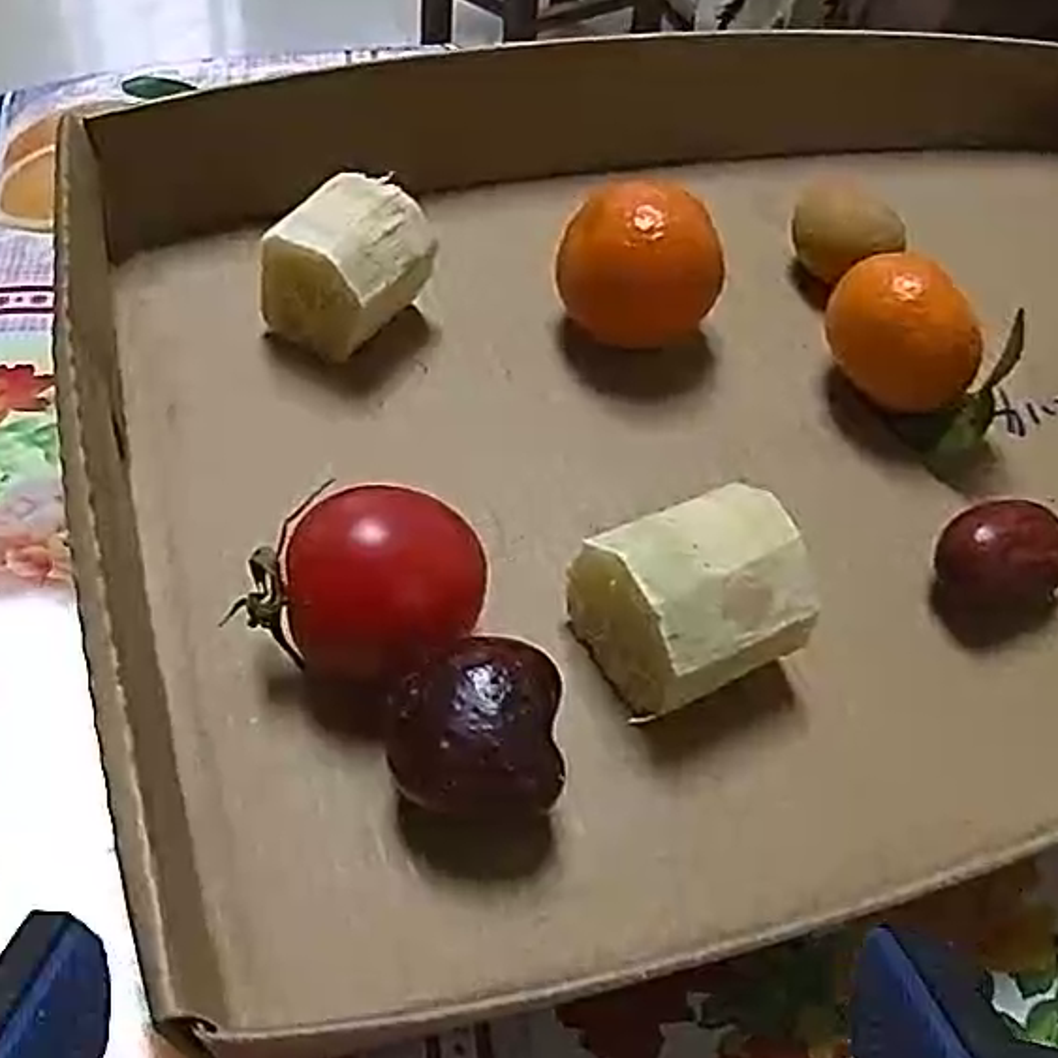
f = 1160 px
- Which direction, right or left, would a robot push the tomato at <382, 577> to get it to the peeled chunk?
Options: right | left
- right
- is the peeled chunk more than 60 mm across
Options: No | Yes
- No
